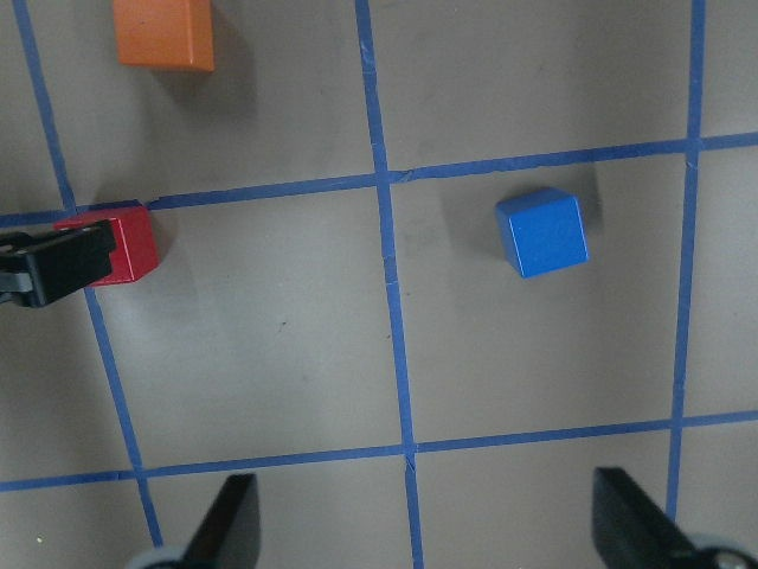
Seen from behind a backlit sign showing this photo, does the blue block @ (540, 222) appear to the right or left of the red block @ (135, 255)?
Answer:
left
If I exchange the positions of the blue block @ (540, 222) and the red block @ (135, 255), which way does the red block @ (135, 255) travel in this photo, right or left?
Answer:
right
